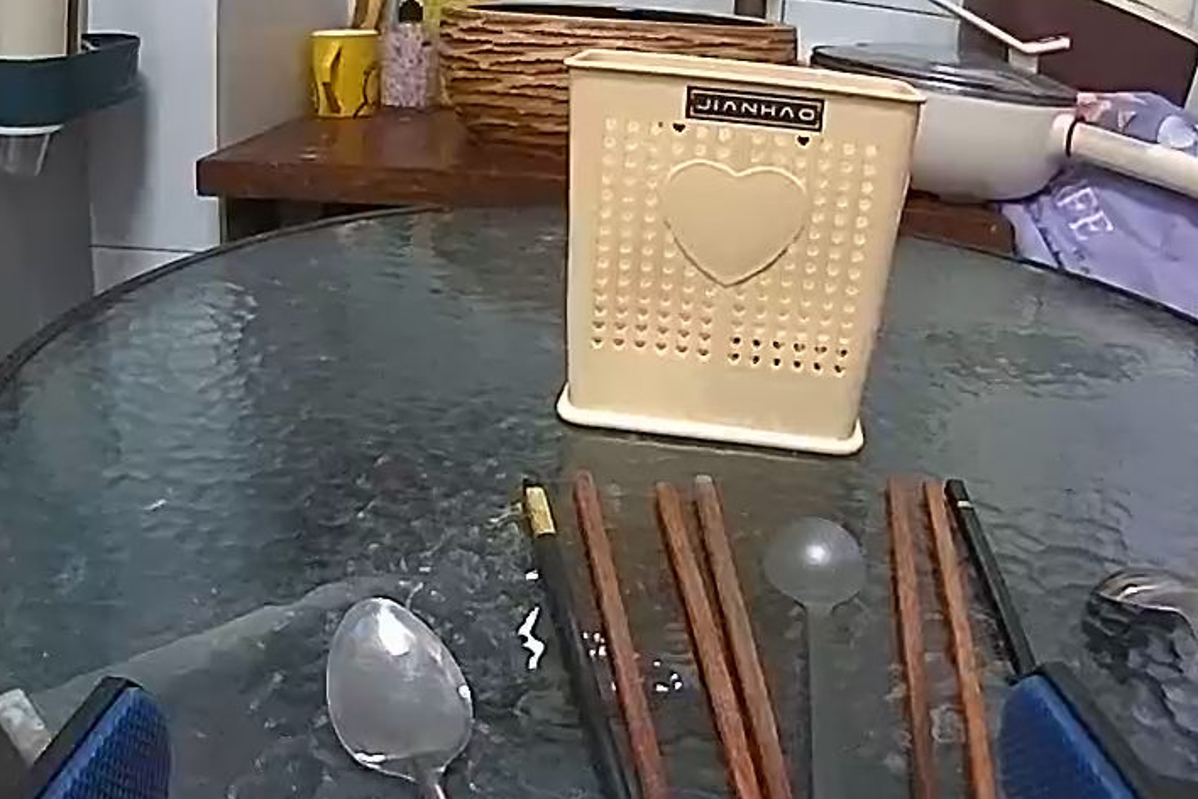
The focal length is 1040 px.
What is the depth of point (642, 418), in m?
0.449
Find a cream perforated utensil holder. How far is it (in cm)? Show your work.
Pixel: (735, 200)
Endpoints: (570, 233), (887, 269)
Apparent size = sqrt((887 - 570)**2 + (269 - 233)**2) = 319 px
Physical size ~ 13.0 cm
Depth = focal length * physical size / apparent size = 1040 * 13.0 / 319 = 42.4 cm
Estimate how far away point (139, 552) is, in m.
0.335
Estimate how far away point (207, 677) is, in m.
0.278
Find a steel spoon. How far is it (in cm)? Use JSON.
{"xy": [396, 689], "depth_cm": 25.7}
